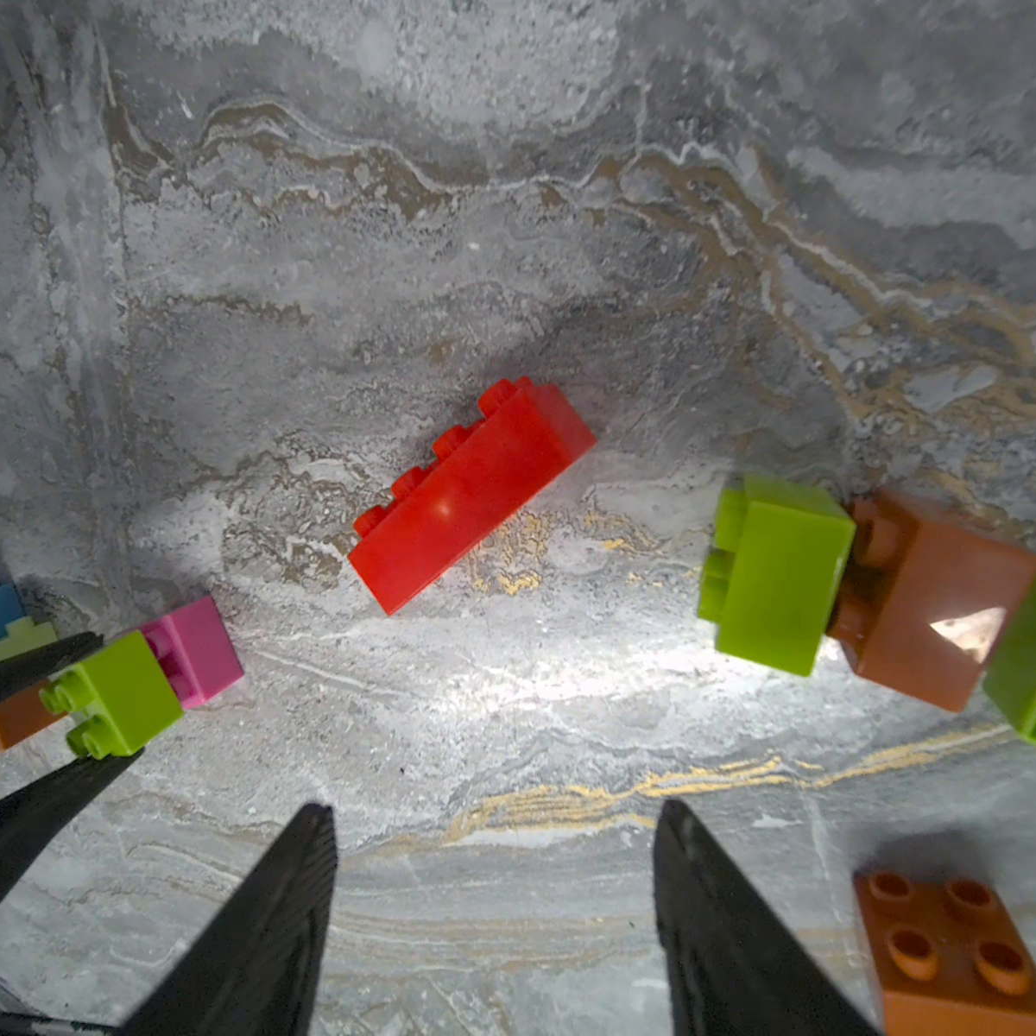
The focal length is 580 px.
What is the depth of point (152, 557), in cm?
22.1
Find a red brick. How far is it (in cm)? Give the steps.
Pixel: (469, 493)
Edge pixels: (435, 457), (496, 529)
Size in pixels = sqrt((496 - 435)^2 + (529 - 457)^2) = 94 px
True size: about 2.2 cm
Distance from the camera = focal length * true size / size in pixels = 580 * 2.2 / 94 = 13.6 cm
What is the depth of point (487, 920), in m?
0.20
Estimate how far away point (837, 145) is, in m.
0.12
